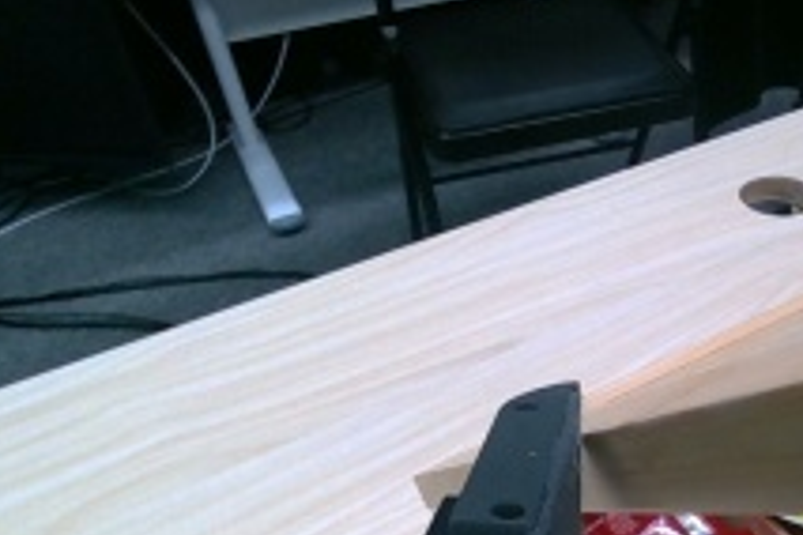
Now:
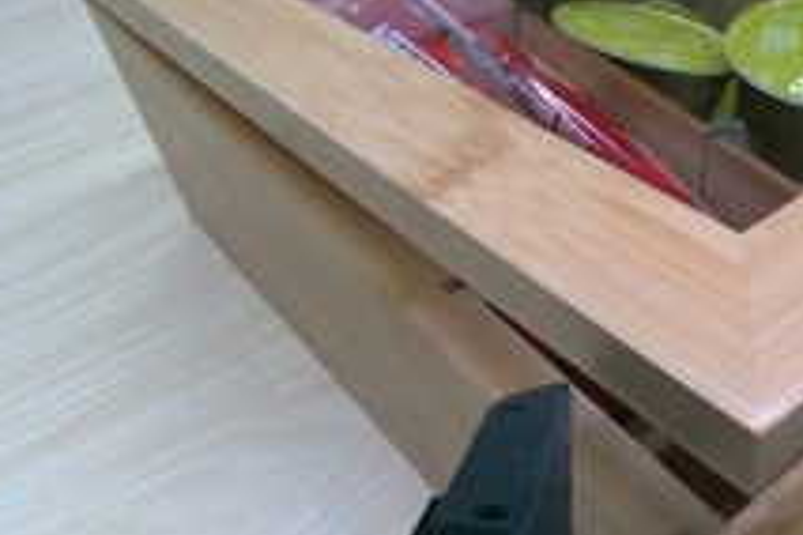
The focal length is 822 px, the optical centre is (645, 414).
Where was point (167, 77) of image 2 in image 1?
out of view
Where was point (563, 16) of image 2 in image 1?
out of view
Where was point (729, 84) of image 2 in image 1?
out of view
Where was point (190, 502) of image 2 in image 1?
out of view
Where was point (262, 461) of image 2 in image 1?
out of view
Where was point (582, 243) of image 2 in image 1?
out of view
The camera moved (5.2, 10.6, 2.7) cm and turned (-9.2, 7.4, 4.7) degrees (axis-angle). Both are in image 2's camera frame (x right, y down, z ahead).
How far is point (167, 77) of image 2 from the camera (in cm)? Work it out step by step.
Match in image 1: out of view, so can't triangulate
Estimated depth ≈ 19.2 cm
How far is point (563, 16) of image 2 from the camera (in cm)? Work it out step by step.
Match in image 1: out of view, so can't triangulate
Estimated depth ≈ 20.8 cm
